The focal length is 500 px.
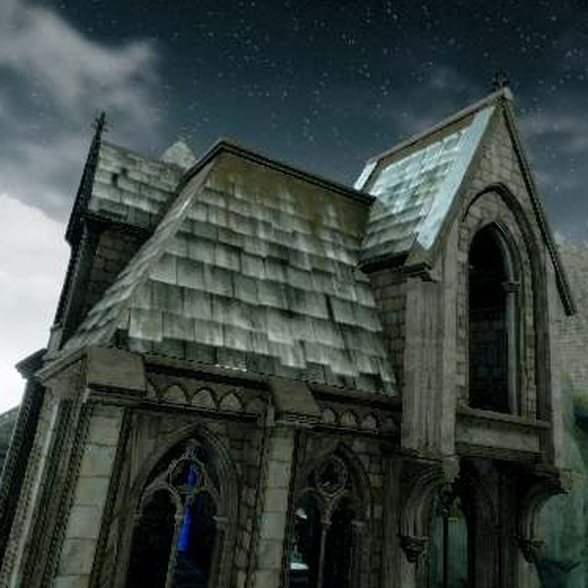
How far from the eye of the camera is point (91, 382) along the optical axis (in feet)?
24.4

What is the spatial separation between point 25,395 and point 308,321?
325 inches

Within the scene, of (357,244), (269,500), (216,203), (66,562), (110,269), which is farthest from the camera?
(357,244)

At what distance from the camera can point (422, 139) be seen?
16.1 meters

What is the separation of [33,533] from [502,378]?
38.0ft

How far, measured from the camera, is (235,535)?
9.54 metres

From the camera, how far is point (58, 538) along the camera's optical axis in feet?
24.6

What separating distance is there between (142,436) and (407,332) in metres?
6.12

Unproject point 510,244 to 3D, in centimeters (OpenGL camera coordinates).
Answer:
(557, 136, -1351)

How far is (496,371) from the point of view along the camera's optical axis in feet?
47.3

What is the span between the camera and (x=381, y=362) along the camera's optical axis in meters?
12.0

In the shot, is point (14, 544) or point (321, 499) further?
point (14, 544)

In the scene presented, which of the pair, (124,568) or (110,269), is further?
(110,269)

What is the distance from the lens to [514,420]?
12215 mm

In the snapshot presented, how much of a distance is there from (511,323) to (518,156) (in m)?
4.51

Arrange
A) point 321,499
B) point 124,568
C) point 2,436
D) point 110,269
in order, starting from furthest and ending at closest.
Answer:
1. point 2,436
2. point 110,269
3. point 321,499
4. point 124,568

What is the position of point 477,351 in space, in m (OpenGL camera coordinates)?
(5.16, -1.55, -15.04)

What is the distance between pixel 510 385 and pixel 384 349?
3294mm

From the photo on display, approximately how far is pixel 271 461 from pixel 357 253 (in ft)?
21.1

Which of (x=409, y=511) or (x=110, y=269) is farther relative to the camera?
(x=110, y=269)

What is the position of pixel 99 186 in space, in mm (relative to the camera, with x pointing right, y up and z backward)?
(-5329, 2968, -13157)

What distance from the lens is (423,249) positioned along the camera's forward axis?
11602 mm

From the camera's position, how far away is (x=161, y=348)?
8.97 metres
